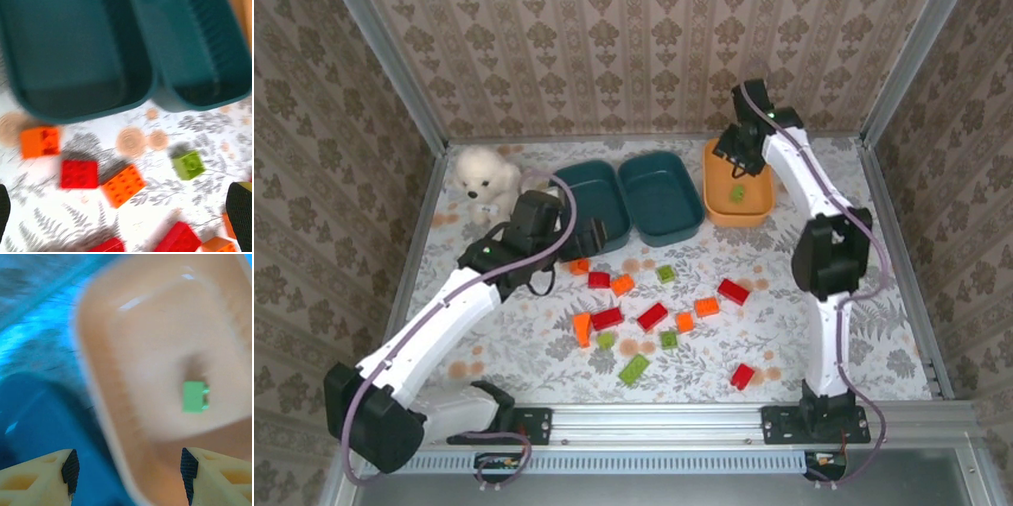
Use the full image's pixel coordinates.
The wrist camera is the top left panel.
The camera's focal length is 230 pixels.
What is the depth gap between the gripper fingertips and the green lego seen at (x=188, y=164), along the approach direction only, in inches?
7.1 in
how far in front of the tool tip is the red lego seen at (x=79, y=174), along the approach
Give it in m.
0.134 m
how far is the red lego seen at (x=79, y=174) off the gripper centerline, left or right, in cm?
4.0 cm to the left
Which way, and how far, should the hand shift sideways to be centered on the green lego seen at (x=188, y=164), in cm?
9.9 cm to the right
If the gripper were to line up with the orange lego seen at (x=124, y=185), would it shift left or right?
right
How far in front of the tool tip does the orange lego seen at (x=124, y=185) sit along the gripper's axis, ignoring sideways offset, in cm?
13.9 cm
